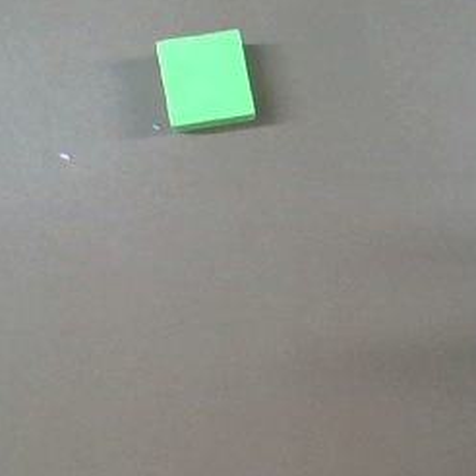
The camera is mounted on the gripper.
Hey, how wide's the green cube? approximately 58 mm
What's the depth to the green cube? approximately 522 mm
